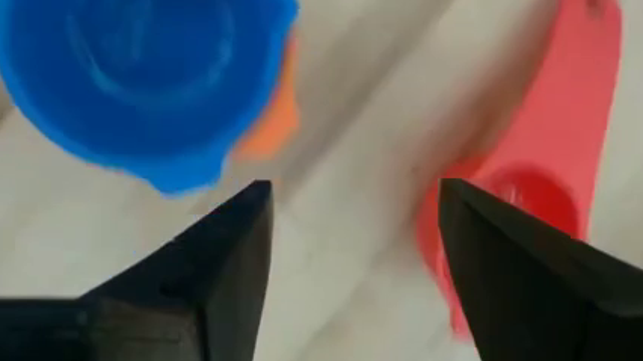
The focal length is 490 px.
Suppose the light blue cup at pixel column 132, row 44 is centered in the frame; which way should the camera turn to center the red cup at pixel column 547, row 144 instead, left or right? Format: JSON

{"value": "right"}

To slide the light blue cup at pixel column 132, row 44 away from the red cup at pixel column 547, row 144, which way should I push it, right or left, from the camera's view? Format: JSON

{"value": "left"}

